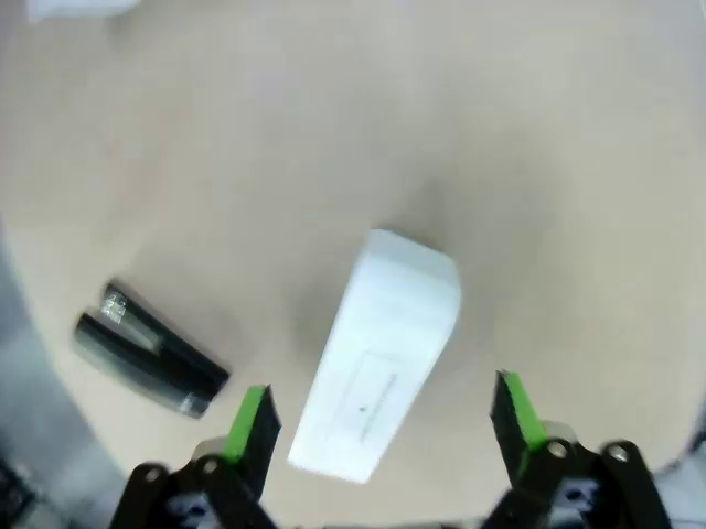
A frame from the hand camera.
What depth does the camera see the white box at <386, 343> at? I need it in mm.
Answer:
Maybe 169 millimetres.
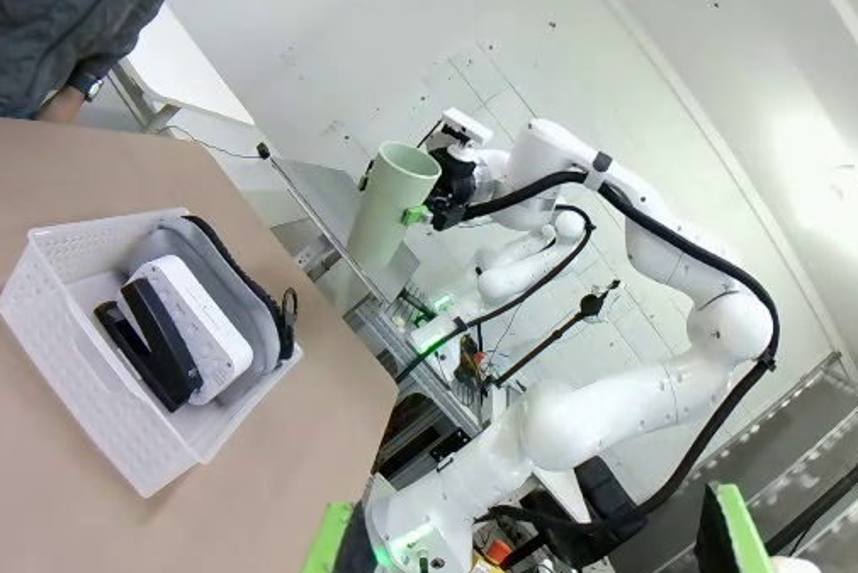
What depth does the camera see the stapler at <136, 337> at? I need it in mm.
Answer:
Maybe 476 millimetres.
